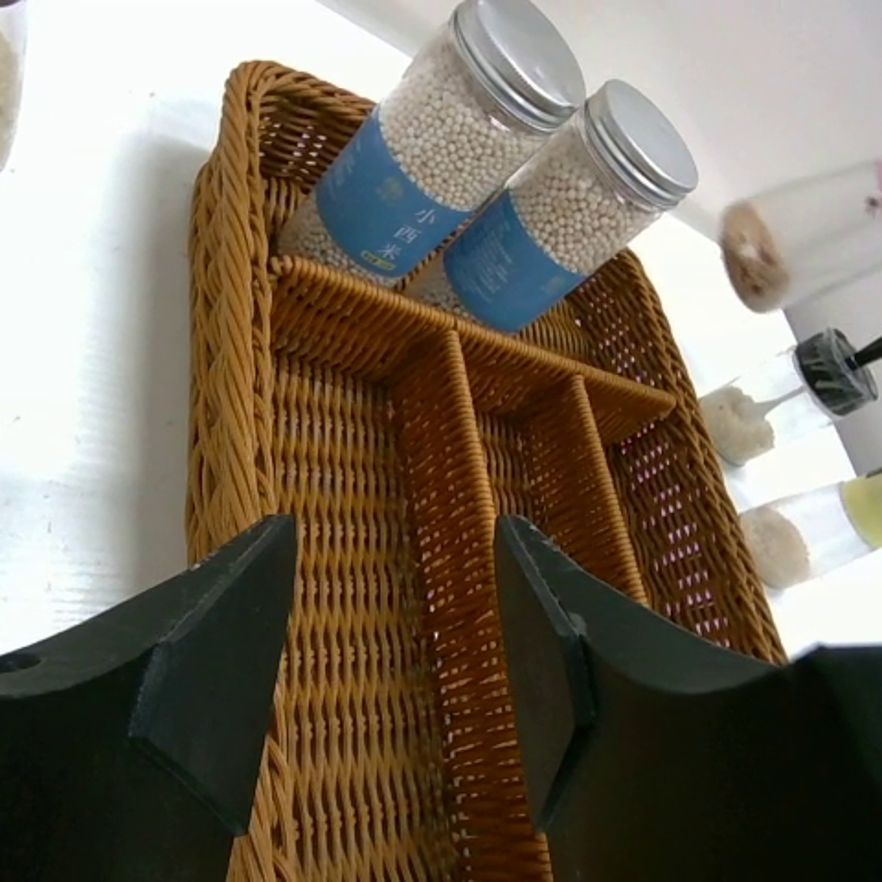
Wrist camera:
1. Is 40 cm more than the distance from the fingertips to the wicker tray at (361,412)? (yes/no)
Yes.
